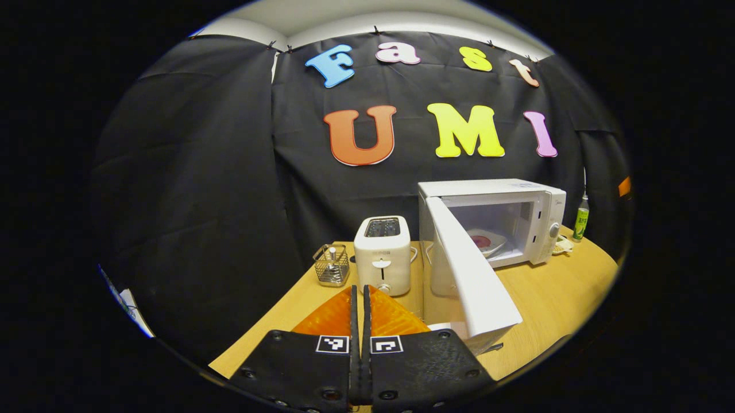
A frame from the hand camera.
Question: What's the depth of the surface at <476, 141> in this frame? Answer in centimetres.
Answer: 62.0 cm

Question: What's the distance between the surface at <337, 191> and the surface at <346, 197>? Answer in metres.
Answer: 0.045 m

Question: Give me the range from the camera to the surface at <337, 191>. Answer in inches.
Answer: 28.4 in

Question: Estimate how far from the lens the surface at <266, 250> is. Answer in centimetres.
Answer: 66.0 cm

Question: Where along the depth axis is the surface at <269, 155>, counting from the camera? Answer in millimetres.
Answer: 647 mm

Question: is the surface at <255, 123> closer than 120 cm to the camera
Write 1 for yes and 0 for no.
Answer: 1

